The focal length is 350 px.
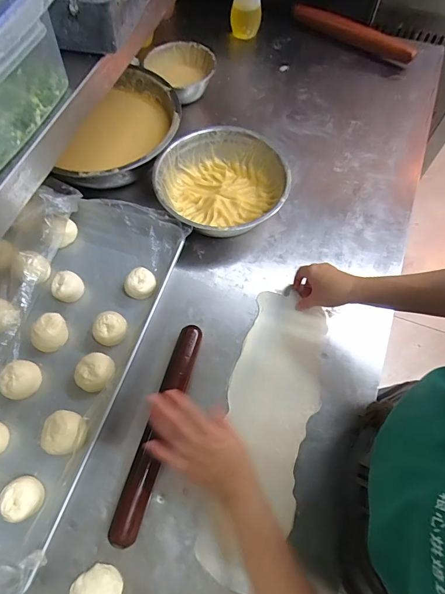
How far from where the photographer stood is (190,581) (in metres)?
0.446

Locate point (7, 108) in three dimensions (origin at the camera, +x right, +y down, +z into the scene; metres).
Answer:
(-0.241, -0.209, 0.400)

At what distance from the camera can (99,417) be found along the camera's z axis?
51.9 cm

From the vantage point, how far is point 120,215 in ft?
2.184

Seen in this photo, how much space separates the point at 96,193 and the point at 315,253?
47.0 cm

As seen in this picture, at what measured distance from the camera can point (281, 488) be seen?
497mm

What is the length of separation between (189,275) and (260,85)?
57.1 cm

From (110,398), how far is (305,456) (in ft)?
1.017

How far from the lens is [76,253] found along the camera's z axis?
2.289 ft

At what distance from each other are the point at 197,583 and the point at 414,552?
13.35 inches

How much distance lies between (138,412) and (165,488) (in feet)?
0.391

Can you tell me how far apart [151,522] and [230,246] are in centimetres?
49.0

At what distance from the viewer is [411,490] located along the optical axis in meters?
0.255

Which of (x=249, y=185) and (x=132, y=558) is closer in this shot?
(x=132, y=558)

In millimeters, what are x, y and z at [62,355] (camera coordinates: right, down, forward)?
(-274, 101, 584)

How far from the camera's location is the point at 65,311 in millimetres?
621

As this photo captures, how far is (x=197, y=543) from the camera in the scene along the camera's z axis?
0.460 m

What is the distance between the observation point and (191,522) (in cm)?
48.0

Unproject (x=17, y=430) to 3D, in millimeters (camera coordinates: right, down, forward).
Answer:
(-324, 211, 530)

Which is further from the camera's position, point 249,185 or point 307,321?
point 249,185

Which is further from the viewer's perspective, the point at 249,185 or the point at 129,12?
the point at 249,185

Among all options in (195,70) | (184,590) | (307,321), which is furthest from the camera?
(195,70)

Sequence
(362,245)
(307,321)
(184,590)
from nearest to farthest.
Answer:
(184,590) < (307,321) < (362,245)
